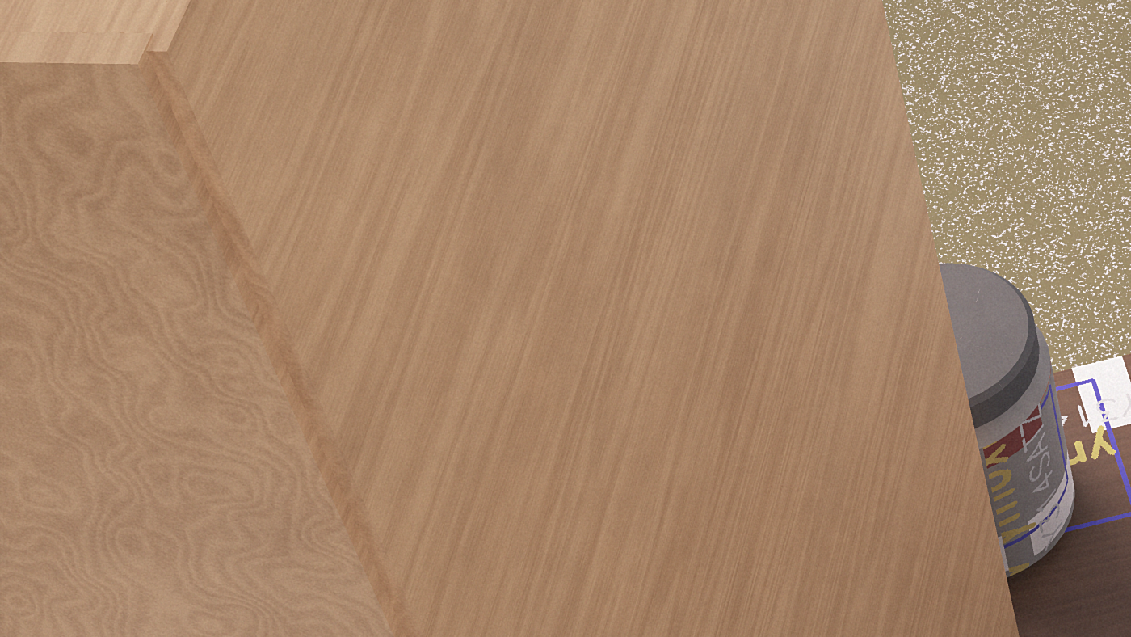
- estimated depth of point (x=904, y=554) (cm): 95.3
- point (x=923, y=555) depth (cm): 97.6
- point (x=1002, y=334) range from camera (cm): 108.2
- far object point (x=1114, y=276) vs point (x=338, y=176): point (x=1114, y=276)
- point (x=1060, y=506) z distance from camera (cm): 112.6
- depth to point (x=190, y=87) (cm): 50.1
